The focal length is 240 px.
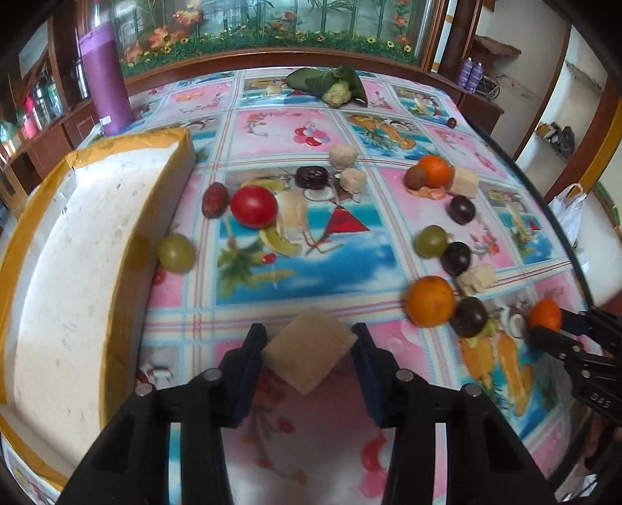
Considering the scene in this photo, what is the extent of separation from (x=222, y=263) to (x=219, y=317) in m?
0.037

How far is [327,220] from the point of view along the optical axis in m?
0.174

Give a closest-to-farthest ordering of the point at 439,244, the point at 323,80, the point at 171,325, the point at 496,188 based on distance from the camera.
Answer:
the point at 171,325 < the point at 439,244 < the point at 496,188 < the point at 323,80

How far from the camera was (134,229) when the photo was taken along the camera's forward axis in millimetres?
106

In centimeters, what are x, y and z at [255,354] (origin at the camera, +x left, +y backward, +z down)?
(2.1, -9.1, 3.5)

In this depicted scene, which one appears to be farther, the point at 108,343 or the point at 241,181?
the point at 241,181

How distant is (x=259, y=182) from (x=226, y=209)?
0.129 ft

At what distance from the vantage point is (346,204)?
183 millimetres

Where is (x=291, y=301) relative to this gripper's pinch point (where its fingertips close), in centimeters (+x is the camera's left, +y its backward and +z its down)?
(0.9, -0.9, -1.5)

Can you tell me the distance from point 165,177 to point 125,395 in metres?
0.140

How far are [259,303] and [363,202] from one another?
116 mm

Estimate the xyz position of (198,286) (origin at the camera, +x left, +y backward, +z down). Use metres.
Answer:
(0.069, -0.139, 0.011)

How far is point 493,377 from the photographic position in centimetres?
11.8

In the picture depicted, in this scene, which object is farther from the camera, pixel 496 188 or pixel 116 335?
pixel 496 188

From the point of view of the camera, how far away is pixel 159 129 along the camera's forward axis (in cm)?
24.5

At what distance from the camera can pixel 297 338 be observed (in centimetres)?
9.6

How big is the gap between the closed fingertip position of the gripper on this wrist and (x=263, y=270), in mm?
46

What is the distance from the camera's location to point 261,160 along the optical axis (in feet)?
0.678

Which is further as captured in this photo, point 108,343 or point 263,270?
point 263,270

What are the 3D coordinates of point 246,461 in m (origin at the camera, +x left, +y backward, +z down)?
(0.031, -0.090, 0.099)

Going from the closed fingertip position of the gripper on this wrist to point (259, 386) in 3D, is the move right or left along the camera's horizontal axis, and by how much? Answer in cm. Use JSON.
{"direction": "left", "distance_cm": 2.5}

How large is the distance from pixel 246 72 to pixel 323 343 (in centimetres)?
49.5

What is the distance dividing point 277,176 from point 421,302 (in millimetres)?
152

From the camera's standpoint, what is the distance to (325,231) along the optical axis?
0.168m

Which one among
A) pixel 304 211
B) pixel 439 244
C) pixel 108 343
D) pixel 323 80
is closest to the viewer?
pixel 108 343

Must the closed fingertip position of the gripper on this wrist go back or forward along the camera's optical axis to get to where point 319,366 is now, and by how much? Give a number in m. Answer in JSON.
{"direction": "back", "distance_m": 0.042}

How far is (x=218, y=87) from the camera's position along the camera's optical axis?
1.044 feet
